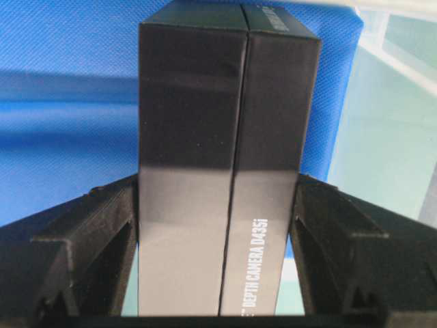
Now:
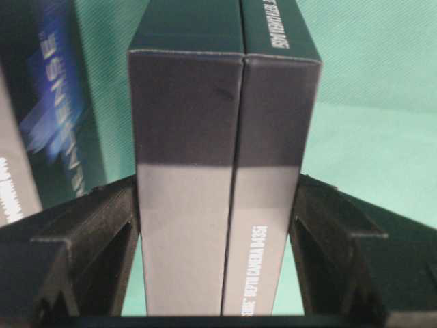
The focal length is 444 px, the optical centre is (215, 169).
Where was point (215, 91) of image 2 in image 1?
moved
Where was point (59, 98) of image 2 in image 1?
out of view
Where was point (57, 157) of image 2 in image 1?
out of view
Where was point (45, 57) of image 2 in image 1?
out of view
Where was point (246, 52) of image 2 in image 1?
moved
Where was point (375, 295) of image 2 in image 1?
on the gripper
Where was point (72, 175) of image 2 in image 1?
out of view
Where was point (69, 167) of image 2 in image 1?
out of view
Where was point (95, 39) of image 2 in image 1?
out of view
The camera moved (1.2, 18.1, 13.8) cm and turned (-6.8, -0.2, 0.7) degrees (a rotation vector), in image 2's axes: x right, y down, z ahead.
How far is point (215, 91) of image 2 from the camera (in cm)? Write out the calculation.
Same point in image 1: it moved, so can't triangulate
Estimated depth ≈ 11.1 cm
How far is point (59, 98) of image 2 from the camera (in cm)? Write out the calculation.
Same point in image 1: out of view, so can't triangulate
Estimated depth ≈ 19.3 cm
